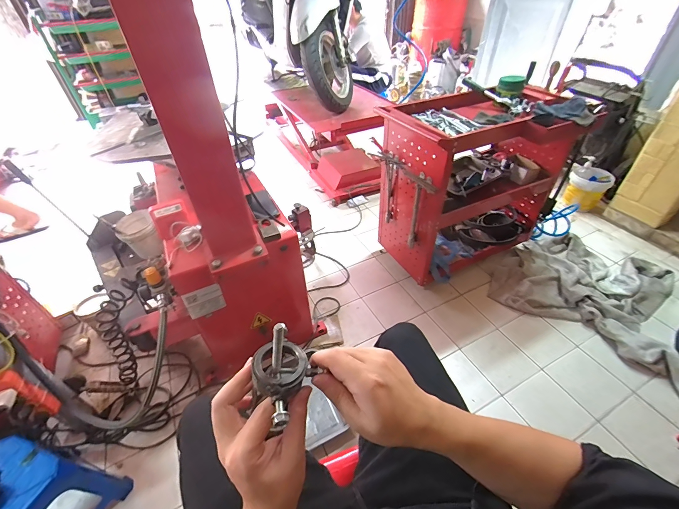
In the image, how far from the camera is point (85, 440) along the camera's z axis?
1006 mm

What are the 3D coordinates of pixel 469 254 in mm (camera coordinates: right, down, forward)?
(612, -1, 1479)

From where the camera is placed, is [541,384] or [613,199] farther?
[613,199]

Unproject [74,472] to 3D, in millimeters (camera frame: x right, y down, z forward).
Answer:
(-653, 538, 775)

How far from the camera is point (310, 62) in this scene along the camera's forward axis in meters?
1.645

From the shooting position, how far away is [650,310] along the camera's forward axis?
1423 millimetres

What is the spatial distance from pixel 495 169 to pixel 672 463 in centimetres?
116.7

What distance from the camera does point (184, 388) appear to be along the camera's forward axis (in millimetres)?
1142

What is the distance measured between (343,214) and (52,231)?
185.3 centimetres

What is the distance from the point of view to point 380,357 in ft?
0.984

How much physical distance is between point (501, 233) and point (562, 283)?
1.158 feet

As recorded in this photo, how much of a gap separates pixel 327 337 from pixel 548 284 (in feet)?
3.460

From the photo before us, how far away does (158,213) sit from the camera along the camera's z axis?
0.880 meters

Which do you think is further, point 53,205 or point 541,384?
point 53,205

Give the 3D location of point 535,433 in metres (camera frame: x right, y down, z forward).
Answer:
(0.221, 0.201, 0.353)

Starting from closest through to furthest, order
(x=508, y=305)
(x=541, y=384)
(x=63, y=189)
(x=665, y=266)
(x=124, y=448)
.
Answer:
(x=124, y=448) → (x=541, y=384) → (x=508, y=305) → (x=665, y=266) → (x=63, y=189)

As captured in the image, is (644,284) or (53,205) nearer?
(644,284)

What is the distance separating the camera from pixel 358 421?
27.8 centimetres

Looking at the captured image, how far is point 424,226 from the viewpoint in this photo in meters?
1.226

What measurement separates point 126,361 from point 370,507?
104.4 cm

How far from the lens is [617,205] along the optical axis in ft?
6.511

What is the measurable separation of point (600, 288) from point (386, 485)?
149.3 centimetres

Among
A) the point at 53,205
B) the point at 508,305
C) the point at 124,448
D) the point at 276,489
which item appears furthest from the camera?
the point at 53,205
